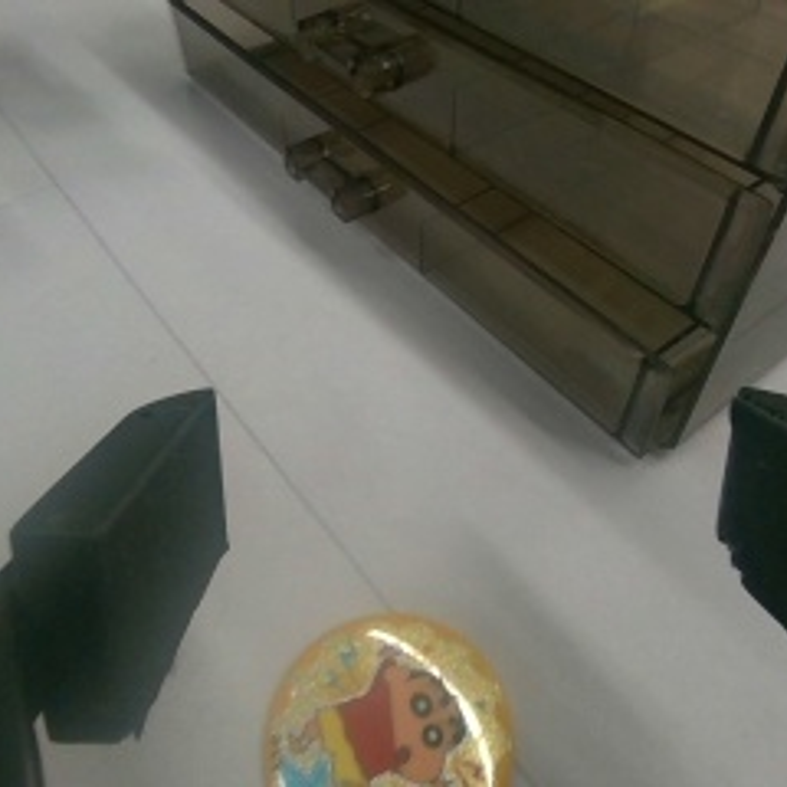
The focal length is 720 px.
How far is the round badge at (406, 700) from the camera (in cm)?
13.1
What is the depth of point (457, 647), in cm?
13.2
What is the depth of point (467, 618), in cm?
14.3
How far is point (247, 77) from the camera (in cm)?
23.1
